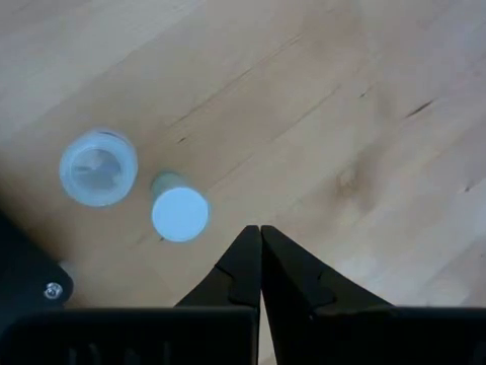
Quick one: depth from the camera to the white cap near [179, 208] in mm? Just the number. 153
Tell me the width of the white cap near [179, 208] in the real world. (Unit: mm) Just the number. 26
